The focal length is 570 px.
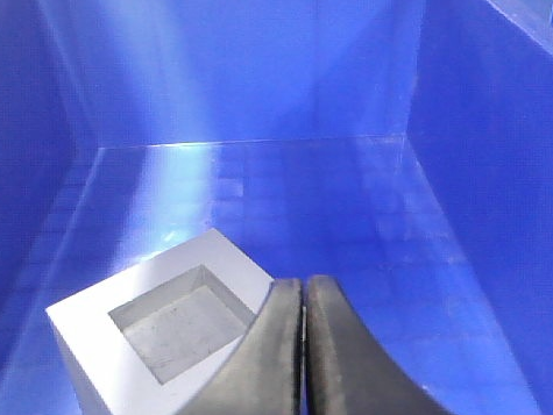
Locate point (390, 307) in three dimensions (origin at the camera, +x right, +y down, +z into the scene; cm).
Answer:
(7.2, 6.3, 36.8)

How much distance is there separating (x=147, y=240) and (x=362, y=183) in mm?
180

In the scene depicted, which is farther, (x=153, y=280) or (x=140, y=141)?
(x=140, y=141)

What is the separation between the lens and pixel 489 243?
0.36m

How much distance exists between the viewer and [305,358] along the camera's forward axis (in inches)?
4.11

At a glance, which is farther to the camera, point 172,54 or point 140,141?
point 140,141

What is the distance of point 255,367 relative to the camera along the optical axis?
84 millimetres

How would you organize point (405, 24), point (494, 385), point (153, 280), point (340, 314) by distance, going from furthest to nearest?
point (405, 24), point (494, 385), point (153, 280), point (340, 314)

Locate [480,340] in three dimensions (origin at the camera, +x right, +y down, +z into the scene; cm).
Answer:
(12.0, 7.8, 34.4)

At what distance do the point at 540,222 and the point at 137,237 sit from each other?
0.907 feet

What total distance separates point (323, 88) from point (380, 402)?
1.506ft

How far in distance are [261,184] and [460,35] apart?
0.20m

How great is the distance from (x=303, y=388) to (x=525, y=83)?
0.25 meters

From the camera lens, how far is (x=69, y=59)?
0.49 m

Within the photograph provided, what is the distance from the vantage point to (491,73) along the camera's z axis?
34.4 centimetres

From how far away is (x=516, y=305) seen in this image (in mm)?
327

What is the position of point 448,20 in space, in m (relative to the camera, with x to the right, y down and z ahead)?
(0.127, -0.139, 0.418)

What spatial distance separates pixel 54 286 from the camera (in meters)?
0.40

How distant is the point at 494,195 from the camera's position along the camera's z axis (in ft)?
1.14

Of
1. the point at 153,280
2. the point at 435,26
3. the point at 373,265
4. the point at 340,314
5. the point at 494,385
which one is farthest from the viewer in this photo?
the point at 435,26

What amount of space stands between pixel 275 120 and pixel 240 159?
0.05 meters

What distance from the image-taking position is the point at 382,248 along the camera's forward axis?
1.359 feet
